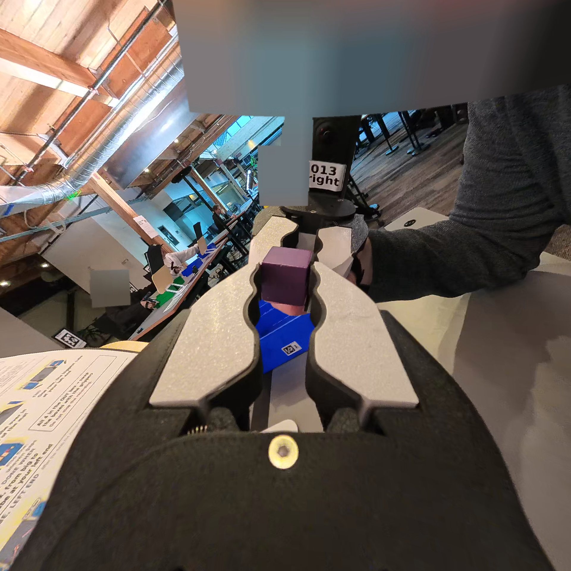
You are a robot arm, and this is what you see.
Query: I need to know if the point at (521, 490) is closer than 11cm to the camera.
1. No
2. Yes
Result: 1. No
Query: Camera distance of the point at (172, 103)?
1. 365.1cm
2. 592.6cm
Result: 1. 365.1cm
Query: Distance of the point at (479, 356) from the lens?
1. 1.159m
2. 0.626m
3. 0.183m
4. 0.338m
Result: 4. 0.338m
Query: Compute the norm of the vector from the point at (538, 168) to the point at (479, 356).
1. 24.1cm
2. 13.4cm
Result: 1. 24.1cm
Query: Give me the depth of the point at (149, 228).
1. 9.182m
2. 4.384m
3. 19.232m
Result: 2. 4.384m
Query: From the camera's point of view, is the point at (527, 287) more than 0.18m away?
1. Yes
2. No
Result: 1. Yes
